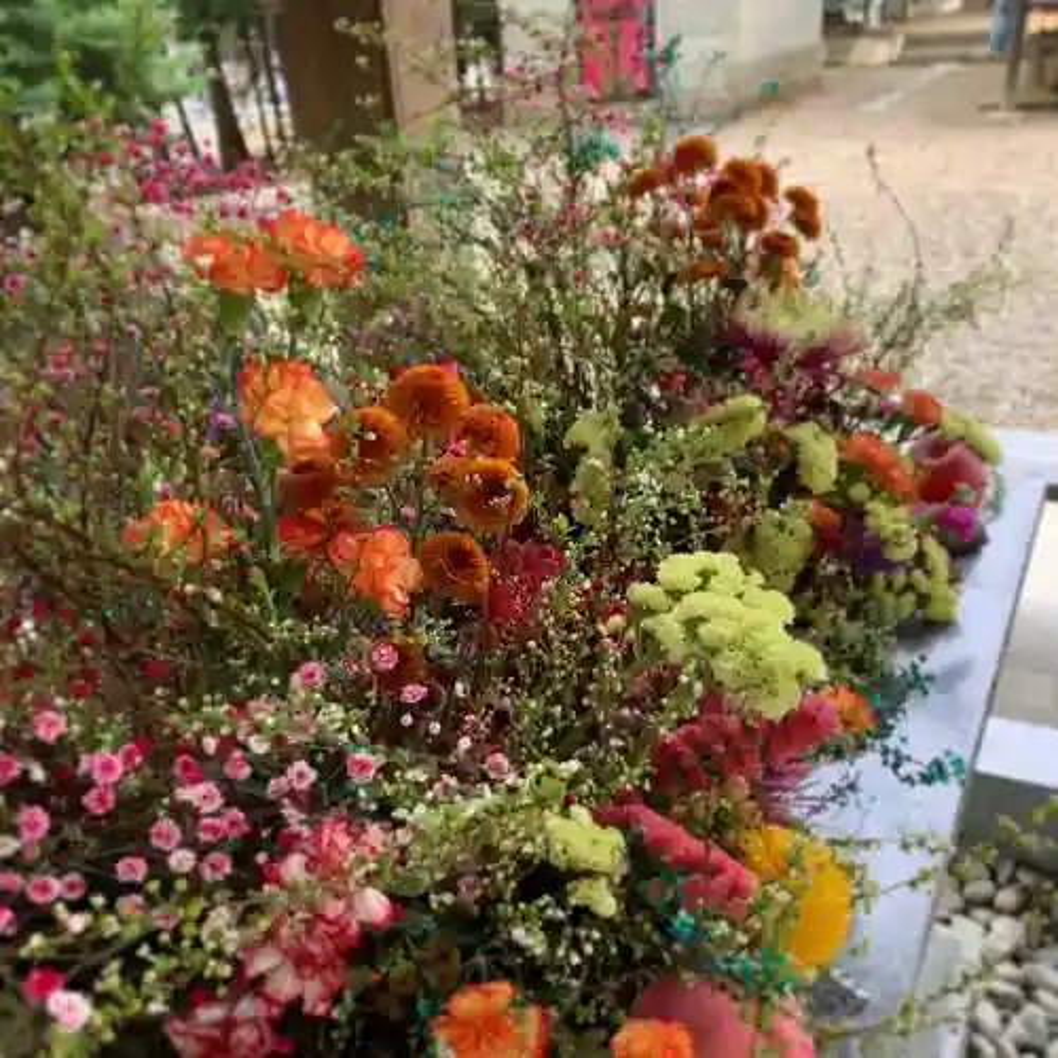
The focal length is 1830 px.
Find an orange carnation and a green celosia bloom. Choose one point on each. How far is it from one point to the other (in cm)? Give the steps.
Orange carnation: pixel (180, 532), depth ≈ 105.1 cm
Green celosia bloom: pixel (585, 845), depth ≈ 97.0 cm
Gap in the image plane ≈ 28.4 cm
Depth gap = 105.1 - 97.0 = 8.1 cm
Total distance = √(gap in the image plane² + depth gap²) = √(28.4² + 8.1²) = 29.5 cm
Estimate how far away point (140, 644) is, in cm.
104.7
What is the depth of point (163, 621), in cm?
105.8
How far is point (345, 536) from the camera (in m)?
1.077
